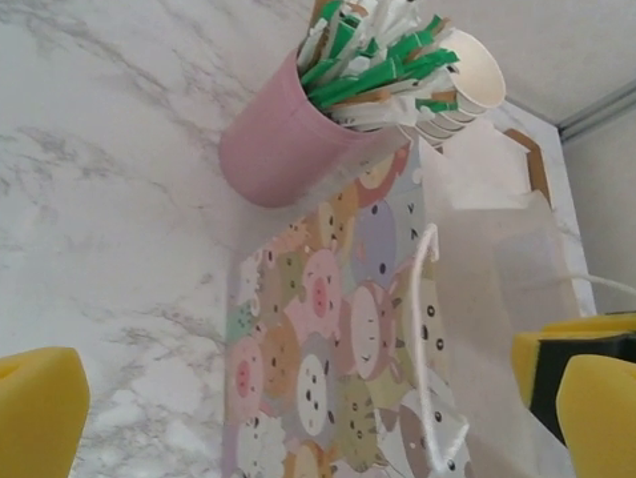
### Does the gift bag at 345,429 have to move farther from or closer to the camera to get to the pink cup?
Farther.

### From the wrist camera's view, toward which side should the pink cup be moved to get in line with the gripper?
Right.

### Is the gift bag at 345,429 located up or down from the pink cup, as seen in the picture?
Down.

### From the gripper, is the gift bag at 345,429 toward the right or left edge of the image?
Right.

